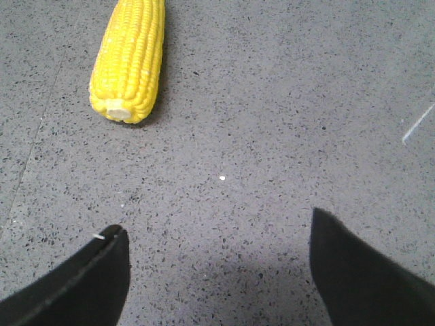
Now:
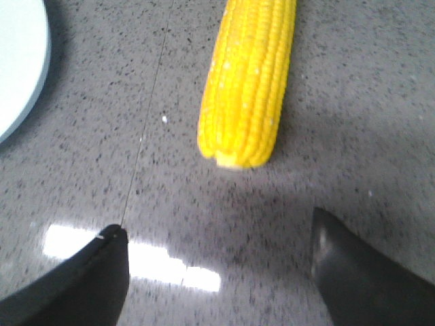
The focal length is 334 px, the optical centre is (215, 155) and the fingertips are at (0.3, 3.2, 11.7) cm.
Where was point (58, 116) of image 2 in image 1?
out of view
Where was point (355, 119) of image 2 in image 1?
[221, 90]
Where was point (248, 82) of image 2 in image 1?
[126, 47]
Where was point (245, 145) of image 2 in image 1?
[126, 85]
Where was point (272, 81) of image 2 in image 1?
[147, 49]
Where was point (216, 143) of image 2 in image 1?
[102, 87]
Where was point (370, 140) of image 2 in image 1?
[234, 102]
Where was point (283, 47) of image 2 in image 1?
[153, 32]
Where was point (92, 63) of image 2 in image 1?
[0, 70]
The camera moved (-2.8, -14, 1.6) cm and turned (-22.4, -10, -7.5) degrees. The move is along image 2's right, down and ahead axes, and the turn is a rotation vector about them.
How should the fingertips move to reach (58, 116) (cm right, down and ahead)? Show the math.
Same point in image 1: out of view, so can't triangulate
Depth by eye ≈ 24.9 cm
Right of the camera = (x - centre x) × depth / focal length = (58 - 215) × 24.9 / 334 = -11.7 cm
Down from the camera = (y - centre y) × depth / focal length = (116 - 155) × 24.9 / 334 = -2.9 cm
From the fingertips = (right, down, depth) - fingertips = (-11.7, -2.9, 24.9) - (0.3, 3.2, 11.7) = (-12.0, -6.1, 13.2) cm
Would the fingertips close on that exact spot? no
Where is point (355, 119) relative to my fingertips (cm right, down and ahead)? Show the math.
Same point in image 1: (221, 90)
Lens distortion: small
Without the rotation = (221, 90) rotated by (22.4, 10, 7.5) degrees = (307, -63)
Parallax in y = -63 - 119 = -182 px
Pixels from centre = -63 - 155 = -218 px
Depth = (focal length × move down - pixels from centre × move ahead) / parallax = (334 × (-14) - (-218) × 1.6) / (-182) = (-4676 - (-348.8)) / (-182) = -4327.2 / (-182) = 23.8 cm
Right of the camera = (x - centre x) × depth / focal length = (355 - 215) × 23.8 / 334 = 10.0 cm
Down from the camera = (y - centre y) × depth / focal length = (119 - 155) × 23.8 / 334 = -2.6 cm
From the fingertips = (right, down, depth) - fingertips = (10.0, -2.6, 23.8) - (0.3, 3.2, 11.7) = (9.7, -5.8, 12.1) cm
Would the fingertips close on that exact spot? no
